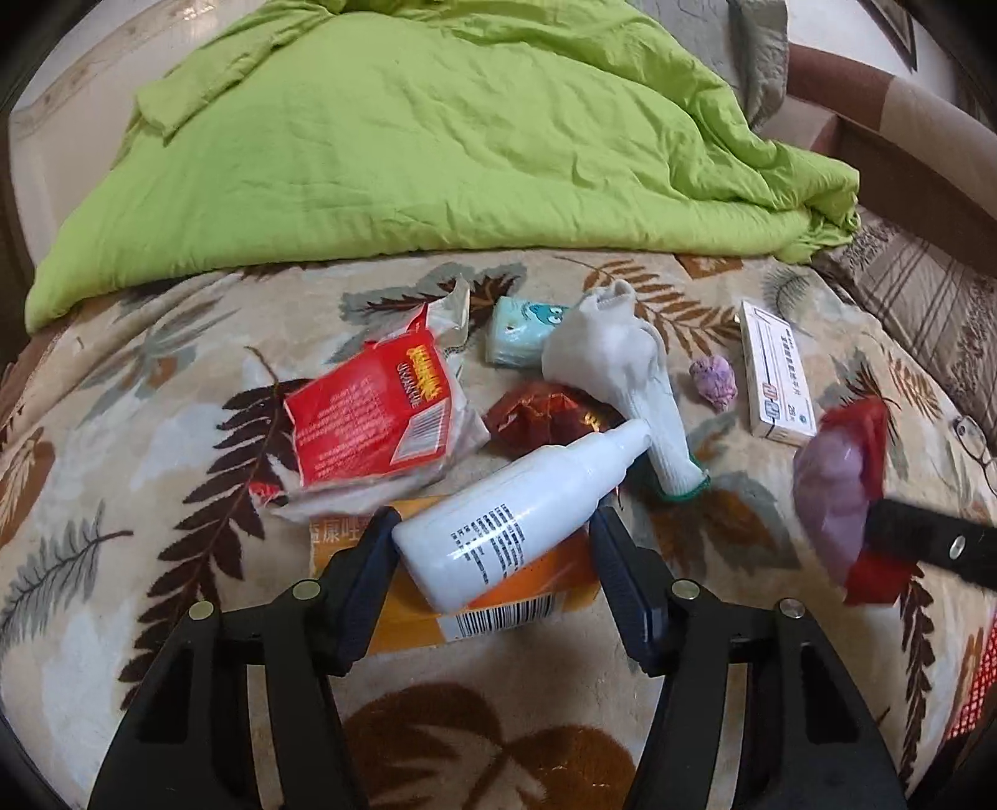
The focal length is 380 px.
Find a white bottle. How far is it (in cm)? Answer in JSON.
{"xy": [490, 529], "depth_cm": 9.9}
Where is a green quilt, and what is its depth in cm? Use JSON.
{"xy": [365, 128], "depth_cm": 28.6}
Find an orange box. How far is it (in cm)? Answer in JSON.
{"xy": [555, 583], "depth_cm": 11.3}
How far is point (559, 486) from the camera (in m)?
0.111
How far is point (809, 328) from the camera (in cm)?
29.6
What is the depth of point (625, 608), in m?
0.080
